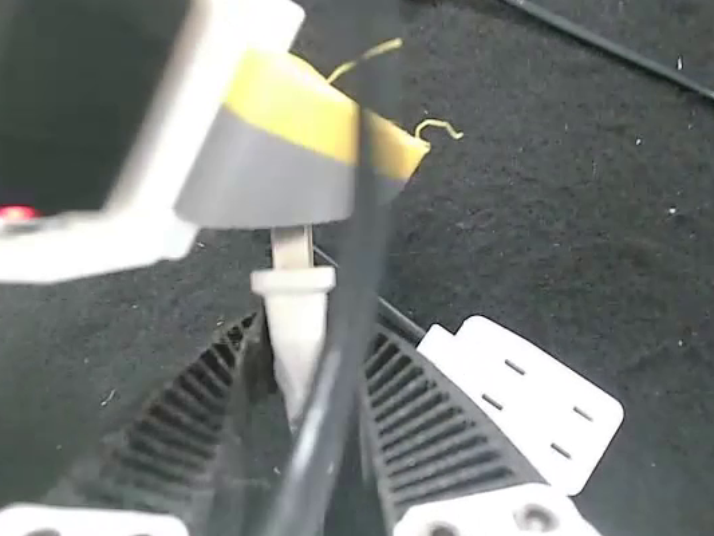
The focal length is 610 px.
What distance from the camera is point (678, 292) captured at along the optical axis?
200 mm

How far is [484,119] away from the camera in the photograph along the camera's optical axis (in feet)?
0.732

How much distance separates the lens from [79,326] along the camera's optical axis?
0.641 ft

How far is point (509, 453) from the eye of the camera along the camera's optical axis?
8.8cm

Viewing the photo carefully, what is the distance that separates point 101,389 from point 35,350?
26 mm

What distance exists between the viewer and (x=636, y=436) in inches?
7.26

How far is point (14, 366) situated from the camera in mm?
191

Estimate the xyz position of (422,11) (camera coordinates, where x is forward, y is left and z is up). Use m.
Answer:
(0.241, -0.026, 0.103)

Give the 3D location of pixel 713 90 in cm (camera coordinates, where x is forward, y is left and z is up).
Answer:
(22.9, -13.4, 6.7)

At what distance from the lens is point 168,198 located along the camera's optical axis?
9.2cm

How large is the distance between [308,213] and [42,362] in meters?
0.129

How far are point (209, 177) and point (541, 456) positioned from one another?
120mm

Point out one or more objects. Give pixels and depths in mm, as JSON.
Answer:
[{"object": "white plug", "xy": [291, 294], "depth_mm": 117}, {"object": "white outlet socket", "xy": [531, 399], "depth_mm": 170}]

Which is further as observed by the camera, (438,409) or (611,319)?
(611,319)

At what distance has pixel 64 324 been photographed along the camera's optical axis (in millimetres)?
196

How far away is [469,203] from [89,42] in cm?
15.7

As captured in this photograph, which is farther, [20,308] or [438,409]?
[20,308]
